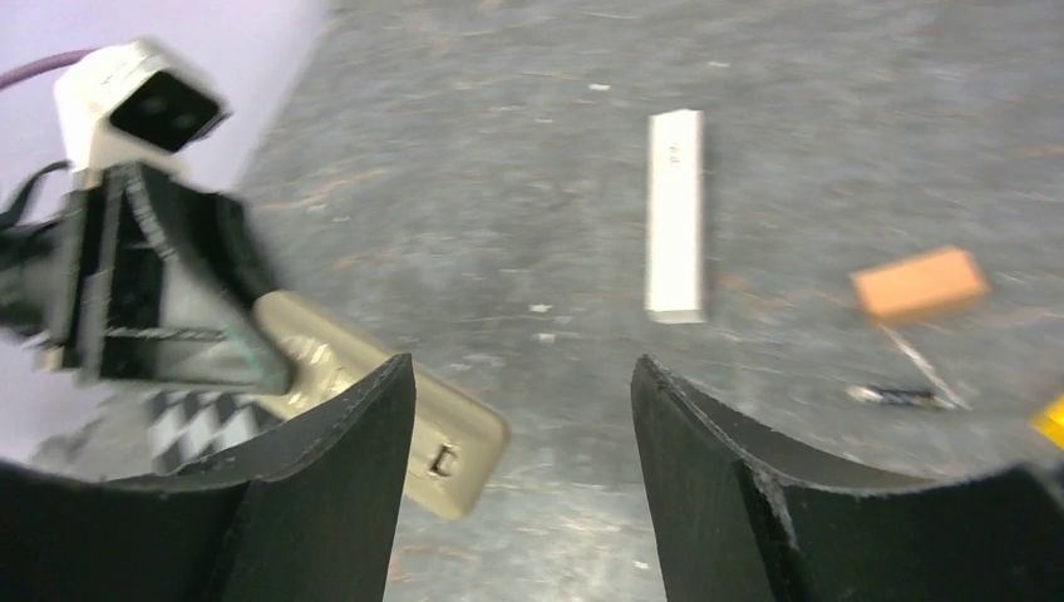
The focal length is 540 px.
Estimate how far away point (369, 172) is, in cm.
56.6
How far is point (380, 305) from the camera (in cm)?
48.5
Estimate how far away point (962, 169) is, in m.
0.310
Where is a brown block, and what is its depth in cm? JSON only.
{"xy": [932, 285], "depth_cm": 27.4}
